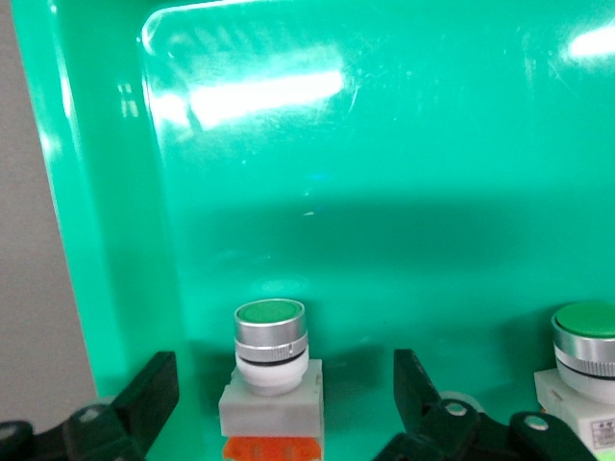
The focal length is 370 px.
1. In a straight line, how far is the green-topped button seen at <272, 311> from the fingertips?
42 millimeters.
